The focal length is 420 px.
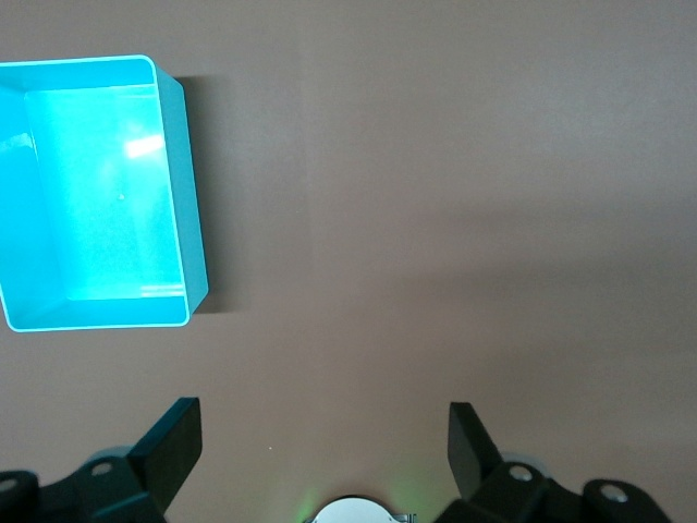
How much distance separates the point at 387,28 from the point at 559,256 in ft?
1.296

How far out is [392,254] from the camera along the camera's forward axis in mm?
614

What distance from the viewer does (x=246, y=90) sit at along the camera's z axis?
566mm

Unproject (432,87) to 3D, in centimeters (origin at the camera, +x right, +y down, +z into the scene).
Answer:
(10.8, -23.8, 56.0)

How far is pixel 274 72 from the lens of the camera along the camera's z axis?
0.560m

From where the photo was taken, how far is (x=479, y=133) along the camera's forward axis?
0.573 meters

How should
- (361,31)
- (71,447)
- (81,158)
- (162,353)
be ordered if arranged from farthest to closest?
1. (71,447)
2. (162,353)
3. (81,158)
4. (361,31)

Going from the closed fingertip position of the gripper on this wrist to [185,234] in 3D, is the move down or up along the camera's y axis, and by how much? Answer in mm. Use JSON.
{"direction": "up", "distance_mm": 103}

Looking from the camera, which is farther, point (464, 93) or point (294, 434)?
point (294, 434)

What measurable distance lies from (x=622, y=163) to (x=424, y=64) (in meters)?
0.306

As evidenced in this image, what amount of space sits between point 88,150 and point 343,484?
2.133ft

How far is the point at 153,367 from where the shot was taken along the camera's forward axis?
0.663m

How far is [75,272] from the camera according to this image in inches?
24.80

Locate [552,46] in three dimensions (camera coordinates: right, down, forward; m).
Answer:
(0.262, -0.287, 0.546)

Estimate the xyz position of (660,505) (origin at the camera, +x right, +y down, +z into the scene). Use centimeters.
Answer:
(51.8, 40.1, 70.5)

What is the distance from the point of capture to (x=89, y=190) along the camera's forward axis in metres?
0.603

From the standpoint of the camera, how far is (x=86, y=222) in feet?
2.012

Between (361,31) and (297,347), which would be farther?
(297,347)

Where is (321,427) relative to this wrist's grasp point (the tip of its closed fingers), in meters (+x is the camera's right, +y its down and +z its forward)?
(-0.038, 0.199, 0.518)

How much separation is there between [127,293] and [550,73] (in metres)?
0.676

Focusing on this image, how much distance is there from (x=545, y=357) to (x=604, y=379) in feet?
0.343

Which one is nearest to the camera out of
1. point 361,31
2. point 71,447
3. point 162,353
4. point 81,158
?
point 361,31

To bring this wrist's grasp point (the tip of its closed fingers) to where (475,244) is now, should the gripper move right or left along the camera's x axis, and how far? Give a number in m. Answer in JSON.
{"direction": "right", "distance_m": 0.188}

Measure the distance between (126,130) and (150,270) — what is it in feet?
0.661

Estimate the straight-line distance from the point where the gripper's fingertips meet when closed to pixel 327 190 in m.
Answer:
0.463

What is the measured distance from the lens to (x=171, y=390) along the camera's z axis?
67.2 centimetres

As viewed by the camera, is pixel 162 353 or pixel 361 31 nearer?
pixel 361 31
